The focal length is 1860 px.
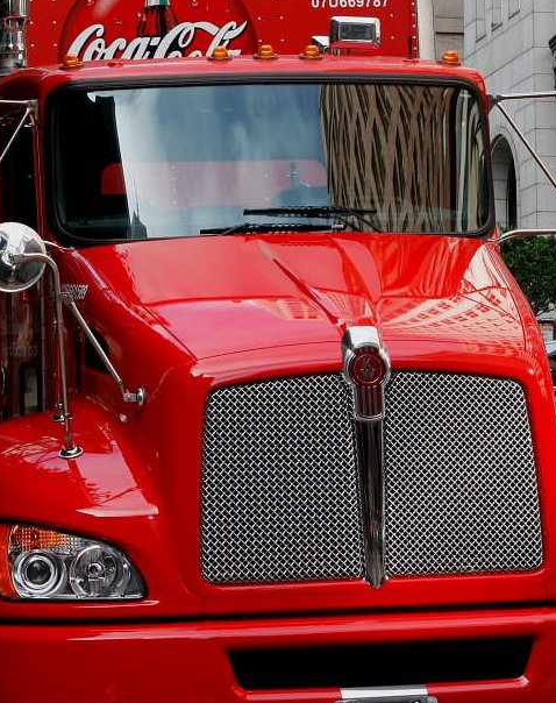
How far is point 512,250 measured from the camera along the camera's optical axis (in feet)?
152

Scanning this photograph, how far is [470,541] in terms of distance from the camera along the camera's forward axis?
5473 millimetres

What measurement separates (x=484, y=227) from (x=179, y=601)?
2163 millimetres

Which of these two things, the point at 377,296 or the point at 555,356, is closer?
the point at 377,296

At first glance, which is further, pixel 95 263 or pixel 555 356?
pixel 555 356

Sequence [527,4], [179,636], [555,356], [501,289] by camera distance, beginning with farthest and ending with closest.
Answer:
[527,4] > [555,356] > [501,289] > [179,636]

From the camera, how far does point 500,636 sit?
5.37m

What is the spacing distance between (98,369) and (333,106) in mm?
1393

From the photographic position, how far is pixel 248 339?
560 centimetres

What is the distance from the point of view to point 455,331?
5.72 m

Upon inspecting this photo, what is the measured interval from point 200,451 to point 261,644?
1.91 ft

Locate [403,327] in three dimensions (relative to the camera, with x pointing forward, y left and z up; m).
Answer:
(5.67, -0.38, 0.07)

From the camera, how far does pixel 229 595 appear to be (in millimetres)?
5327

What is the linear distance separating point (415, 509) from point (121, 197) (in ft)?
5.89

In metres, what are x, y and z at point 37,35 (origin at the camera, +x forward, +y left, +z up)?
(8.51, 1.10, 1.45)

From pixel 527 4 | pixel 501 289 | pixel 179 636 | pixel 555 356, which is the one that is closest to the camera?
pixel 179 636

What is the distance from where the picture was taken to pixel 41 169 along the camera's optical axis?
22.1ft

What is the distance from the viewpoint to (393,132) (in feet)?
22.4

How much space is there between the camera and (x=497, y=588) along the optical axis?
5.44 meters

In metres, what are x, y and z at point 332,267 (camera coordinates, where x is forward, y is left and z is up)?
(6.14, -0.18, 0.28)

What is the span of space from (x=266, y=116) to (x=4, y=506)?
202 cm

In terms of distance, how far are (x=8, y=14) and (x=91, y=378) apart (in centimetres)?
231

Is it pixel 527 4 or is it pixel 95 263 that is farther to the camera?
pixel 527 4
